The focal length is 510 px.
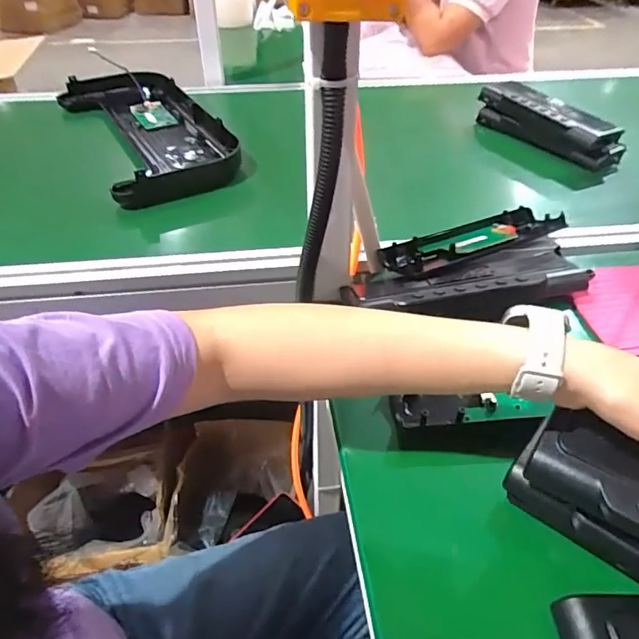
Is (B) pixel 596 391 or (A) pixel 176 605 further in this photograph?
(A) pixel 176 605

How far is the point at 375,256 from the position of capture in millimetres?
584

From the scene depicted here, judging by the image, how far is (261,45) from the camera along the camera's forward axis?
153.7cm

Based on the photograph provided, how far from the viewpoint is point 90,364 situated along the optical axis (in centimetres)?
27.9

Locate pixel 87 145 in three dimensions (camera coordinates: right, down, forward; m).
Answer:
(-0.480, -0.359, 1.050)

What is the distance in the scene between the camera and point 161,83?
1.022 m

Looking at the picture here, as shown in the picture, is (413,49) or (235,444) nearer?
(235,444)

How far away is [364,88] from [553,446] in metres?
0.995

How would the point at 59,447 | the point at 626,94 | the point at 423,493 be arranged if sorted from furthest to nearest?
the point at 626,94
the point at 423,493
the point at 59,447

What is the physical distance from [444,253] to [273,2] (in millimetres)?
1410

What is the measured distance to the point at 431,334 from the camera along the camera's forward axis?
13.06 inches

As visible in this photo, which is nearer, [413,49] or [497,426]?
[497,426]

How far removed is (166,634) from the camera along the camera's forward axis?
48.6 centimetres

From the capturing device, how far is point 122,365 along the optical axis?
29.5cm

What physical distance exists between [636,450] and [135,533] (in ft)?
3.184

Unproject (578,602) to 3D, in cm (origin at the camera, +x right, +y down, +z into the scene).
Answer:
(15.6, 17.0, 30.5)

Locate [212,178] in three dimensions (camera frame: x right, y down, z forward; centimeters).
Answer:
(-15.6, -20.6, 74.0)

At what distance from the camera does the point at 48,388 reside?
26.1cm

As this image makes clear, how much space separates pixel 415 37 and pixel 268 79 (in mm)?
466

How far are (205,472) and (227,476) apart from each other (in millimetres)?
53

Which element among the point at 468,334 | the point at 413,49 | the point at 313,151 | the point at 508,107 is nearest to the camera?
the point at 468,334

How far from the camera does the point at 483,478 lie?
39.2 centimetres

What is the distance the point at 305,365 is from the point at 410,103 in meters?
0.979
